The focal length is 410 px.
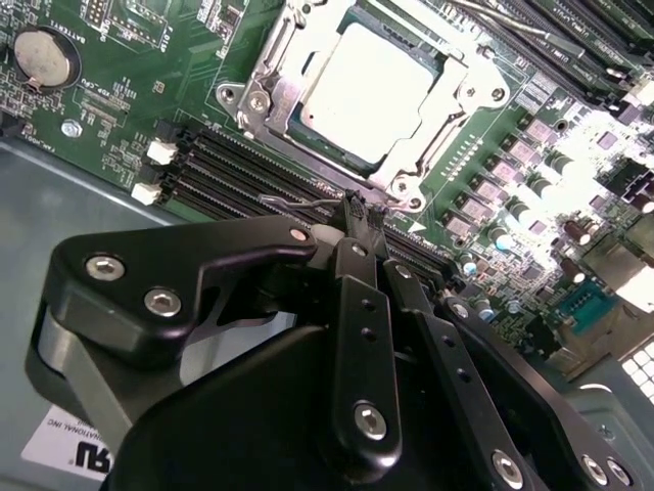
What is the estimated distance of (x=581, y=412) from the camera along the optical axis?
0.574 feet

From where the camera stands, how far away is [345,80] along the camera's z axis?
154mm

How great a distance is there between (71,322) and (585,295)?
226 mm

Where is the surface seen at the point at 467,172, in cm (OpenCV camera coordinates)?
(6.3, -3.1, 18.0)

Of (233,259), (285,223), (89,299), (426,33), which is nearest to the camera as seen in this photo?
(89,299)

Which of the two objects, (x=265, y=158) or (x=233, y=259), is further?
(x=265, y=158)

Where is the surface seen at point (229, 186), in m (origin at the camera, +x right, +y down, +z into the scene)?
(-0.043, -0.025, 0.182)

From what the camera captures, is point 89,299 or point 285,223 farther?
point 285,223

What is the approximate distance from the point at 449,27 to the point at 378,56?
0.095 ft

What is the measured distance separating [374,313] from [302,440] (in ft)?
0.116

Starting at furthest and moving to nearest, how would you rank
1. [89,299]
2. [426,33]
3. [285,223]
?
[426,33] → [285,223] → [89,299]

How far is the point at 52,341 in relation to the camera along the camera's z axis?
73mm

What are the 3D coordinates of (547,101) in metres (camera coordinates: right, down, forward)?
(0.091, -0.058, 0.164)

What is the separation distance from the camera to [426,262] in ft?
0.659

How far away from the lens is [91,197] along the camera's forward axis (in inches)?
6.83

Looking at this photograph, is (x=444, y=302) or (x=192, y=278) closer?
(x=192, y=278)

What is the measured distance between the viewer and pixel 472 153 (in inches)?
6.87

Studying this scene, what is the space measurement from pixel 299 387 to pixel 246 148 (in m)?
0.123

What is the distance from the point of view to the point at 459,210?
0.186 metres

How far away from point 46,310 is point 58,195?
11.3 centimetres

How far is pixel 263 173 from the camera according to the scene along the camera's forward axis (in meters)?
0.179

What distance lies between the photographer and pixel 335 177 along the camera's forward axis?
0.180 meters

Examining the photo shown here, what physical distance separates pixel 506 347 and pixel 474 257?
0.098 m
